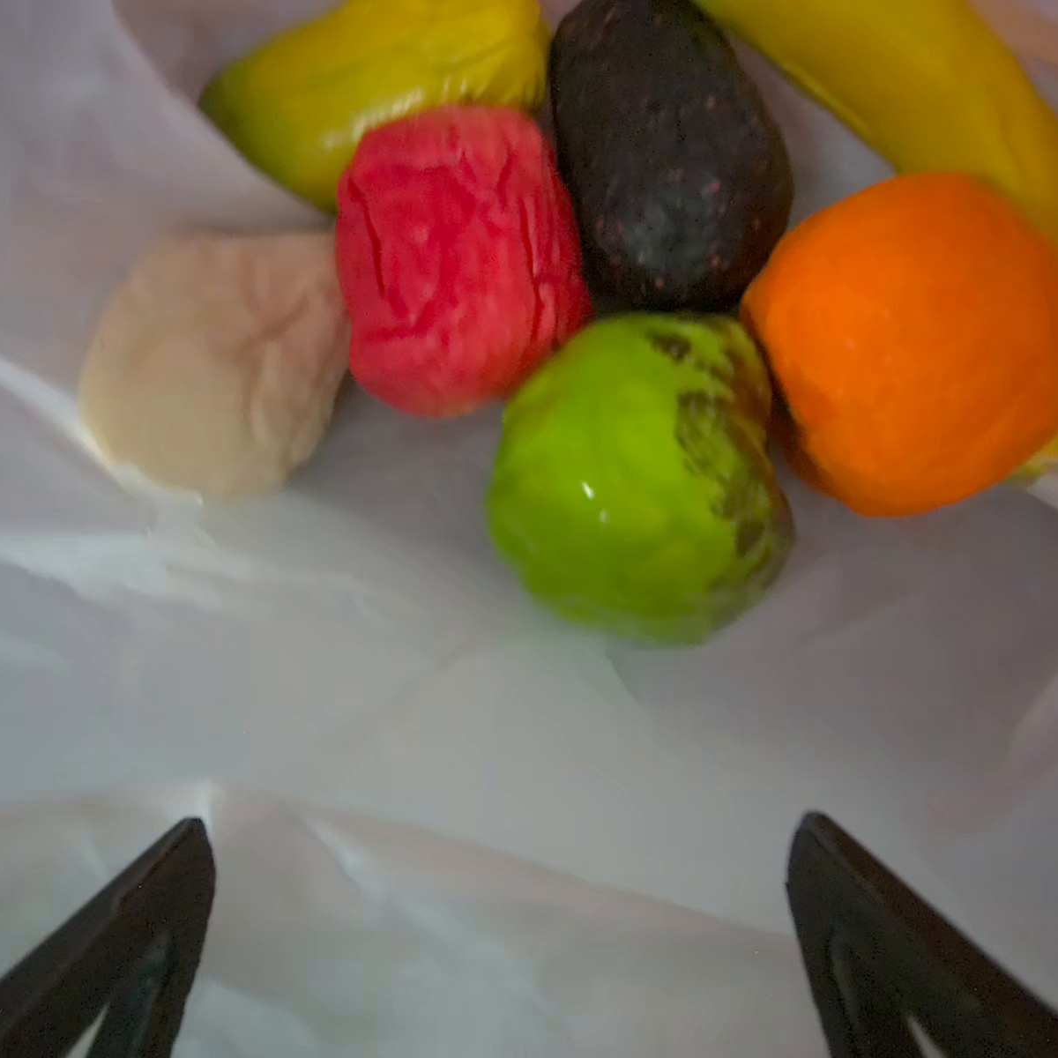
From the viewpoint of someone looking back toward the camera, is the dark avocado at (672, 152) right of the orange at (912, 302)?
yes
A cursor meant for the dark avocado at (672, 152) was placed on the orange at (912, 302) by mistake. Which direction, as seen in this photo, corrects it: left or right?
left
